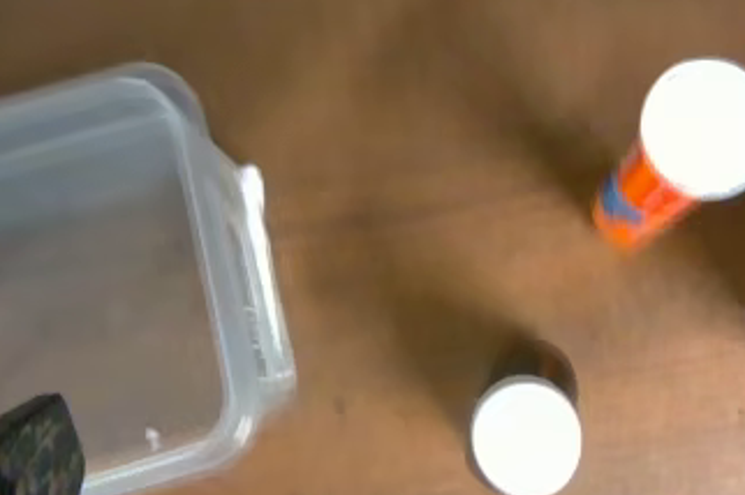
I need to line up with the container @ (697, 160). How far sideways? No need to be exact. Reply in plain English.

The TCP must translate sideways to align with the container @ (697, 160), by 3 inches to the right.

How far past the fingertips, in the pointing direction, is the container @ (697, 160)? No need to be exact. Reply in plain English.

The along-axis distance from the fingertips to the container @ (697, 160) works out to 4 inches.

